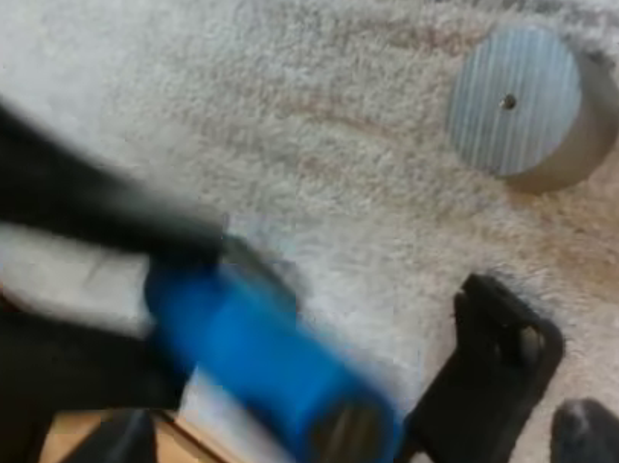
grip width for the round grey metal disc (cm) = 5.6
